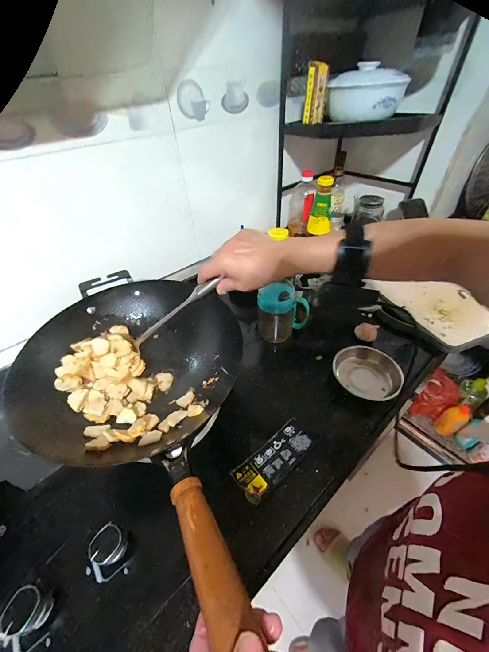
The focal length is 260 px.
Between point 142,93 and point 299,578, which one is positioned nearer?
point 142,93

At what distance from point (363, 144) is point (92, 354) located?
0.787 metres

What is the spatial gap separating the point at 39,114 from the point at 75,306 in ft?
1.014

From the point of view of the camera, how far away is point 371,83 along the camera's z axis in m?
0.548

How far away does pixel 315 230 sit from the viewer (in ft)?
2.250

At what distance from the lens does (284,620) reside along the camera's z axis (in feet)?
2.736

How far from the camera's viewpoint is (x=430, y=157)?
80.0 cm

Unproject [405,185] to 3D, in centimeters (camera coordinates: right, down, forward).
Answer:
(46.8, -40.8, 74.3)

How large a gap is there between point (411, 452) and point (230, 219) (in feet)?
3.998

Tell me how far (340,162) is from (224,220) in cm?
40.6

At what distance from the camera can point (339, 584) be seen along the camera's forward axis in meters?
0.867

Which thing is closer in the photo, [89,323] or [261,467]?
[261,467]

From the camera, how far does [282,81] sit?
2.099 ft

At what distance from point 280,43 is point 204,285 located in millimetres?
624

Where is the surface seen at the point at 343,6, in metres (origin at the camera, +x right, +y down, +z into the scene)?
(0.197, -0.634, 0.508)

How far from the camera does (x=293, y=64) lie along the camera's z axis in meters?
0.602

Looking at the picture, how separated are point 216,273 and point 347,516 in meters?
1.087

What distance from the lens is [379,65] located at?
53.5 centimetres

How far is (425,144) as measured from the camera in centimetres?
68.9

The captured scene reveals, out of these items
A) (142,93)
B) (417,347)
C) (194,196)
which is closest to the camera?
(142,93)

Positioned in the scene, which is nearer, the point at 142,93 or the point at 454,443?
the point at 142,93

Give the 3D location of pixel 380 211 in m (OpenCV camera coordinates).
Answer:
(0.387, -0.327, 0.729)

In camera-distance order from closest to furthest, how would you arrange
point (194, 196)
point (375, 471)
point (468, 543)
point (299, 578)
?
point (468, 543) → point (194, 196) → point (299, 578) → point (375, 471)
